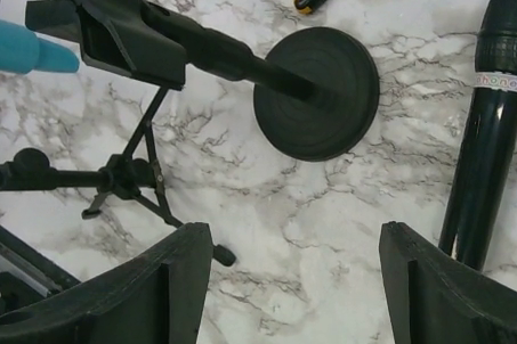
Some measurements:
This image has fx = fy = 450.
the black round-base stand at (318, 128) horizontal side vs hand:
right
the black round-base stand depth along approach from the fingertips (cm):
17.5
